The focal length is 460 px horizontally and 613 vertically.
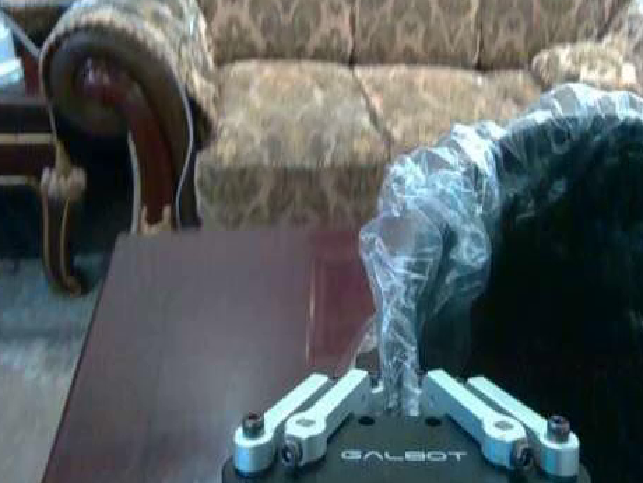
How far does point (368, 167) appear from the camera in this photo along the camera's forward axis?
127.0 cm

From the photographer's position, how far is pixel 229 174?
122.7 centimetres

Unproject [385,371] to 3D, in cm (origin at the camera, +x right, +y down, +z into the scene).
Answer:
(2.4, 3.6, 16.8)

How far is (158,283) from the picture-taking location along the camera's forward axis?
758 millimetres

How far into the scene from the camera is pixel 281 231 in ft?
2.859

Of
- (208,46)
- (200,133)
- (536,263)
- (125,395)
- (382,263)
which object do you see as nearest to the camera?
(382,263)

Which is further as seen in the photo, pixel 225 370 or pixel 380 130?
pixel 380 130

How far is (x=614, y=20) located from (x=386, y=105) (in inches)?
47.47

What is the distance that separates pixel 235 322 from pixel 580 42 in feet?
6.045

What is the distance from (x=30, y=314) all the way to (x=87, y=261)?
0.182 metres

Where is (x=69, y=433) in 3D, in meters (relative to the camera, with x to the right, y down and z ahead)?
(-0.292, 0.166, 0.566)

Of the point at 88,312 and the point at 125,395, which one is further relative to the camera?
the point at 88,312

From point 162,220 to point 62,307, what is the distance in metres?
0.425

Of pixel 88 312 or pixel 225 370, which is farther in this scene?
pixel 88 312

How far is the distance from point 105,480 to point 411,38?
157.7cm

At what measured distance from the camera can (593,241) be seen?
24.4 centimetres

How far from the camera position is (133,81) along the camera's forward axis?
1.142m

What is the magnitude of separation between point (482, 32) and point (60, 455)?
1786 mm

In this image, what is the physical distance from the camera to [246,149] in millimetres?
1238

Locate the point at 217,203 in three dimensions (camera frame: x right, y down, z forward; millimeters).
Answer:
(-276, -79, 1250)

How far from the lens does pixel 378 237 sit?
192mm

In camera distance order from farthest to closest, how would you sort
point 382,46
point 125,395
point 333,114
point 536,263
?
point 382,46 → point 333,114 → point 125,395 → point 536,263

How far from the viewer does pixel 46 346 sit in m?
1.351
